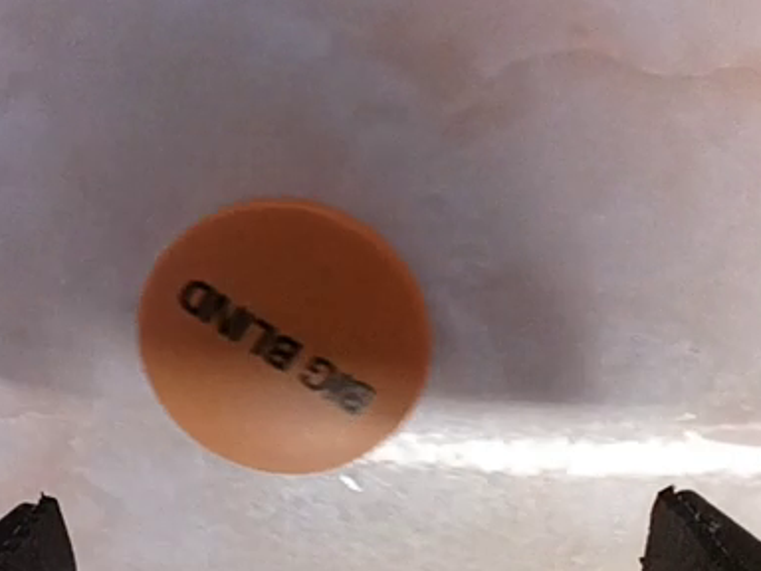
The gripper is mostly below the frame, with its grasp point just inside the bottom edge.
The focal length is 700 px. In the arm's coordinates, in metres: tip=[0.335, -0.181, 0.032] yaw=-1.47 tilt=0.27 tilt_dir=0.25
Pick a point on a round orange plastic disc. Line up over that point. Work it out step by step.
Round orange plastic disc: at (286, 336)
Spot straight below the gripper: (359, 469)
Error right in the image: about -0.012 m
Error up in the image: about 0.025 m
Image right, in the arm's axes = (cos(yaw), sin(yaw)) = (cos(-1.47), sin(-1.47)) = (0.101, -0.995)
Image up, in the arm's axes = (-sin(yaw), cos(yaw)) = (0.995, 0.101)
Move = error right * image right + error up * image up = -0.012 * (0.101, -0.995) + 0.025 * (0.995, 0.101) = (0.024, 0.014) m
Target = tip + move = (0.335, -0.181) + (0.024, 0.014) = (0.359, -0.167) m
Length of the move = sqrt(0.024^2 + 0.014^2) = 0.028 m
Lined up before the move (within 0.02 m)? 0.028 >= 0.02, so no
